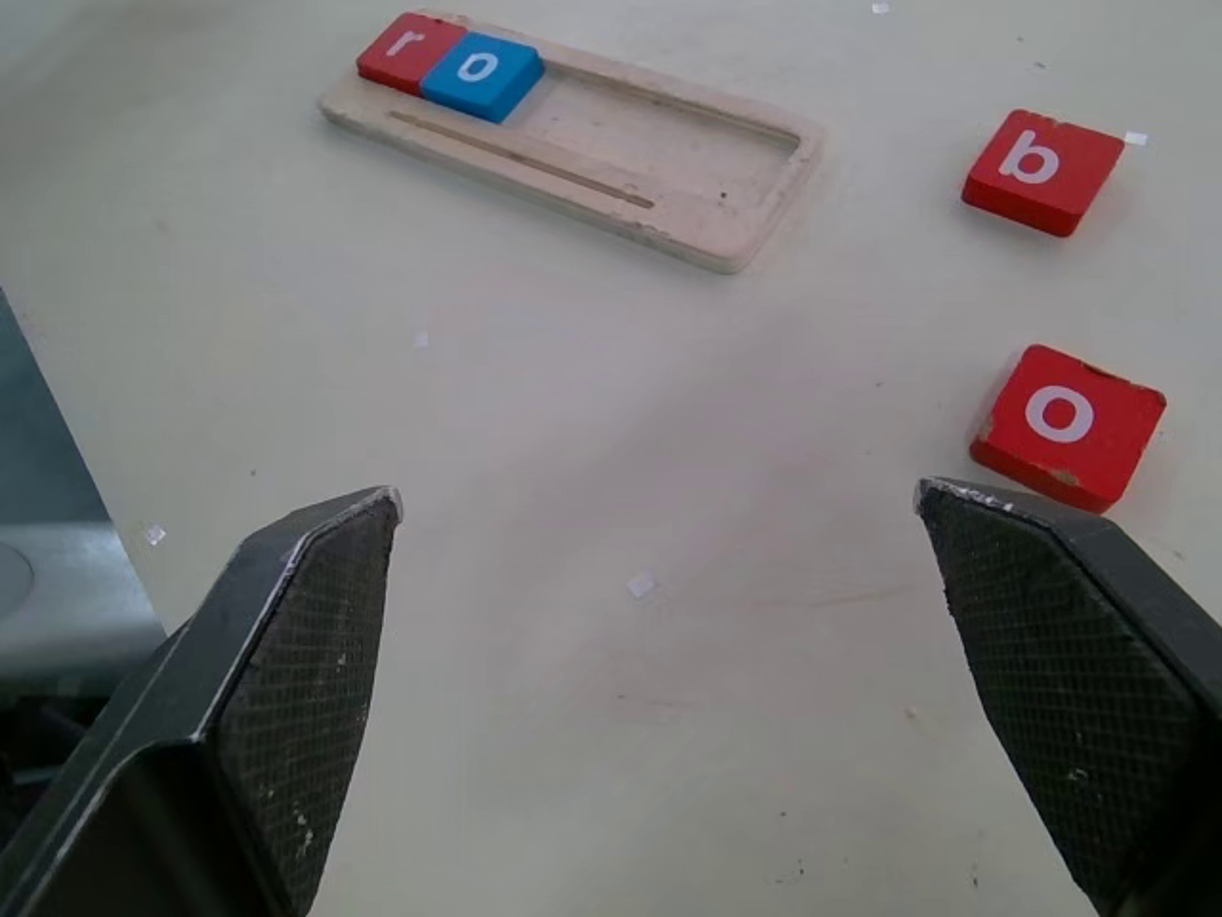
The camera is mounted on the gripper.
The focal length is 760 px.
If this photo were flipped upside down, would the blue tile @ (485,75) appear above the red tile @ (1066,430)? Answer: No
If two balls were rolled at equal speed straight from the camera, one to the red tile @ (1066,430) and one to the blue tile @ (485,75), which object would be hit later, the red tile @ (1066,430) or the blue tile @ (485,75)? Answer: The blue tile
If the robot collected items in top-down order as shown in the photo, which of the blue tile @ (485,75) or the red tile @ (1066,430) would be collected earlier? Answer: The blue tile
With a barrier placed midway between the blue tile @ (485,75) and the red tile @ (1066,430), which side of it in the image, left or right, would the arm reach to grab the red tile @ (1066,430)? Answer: Right
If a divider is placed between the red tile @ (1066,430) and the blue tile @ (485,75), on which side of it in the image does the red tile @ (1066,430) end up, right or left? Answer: Right
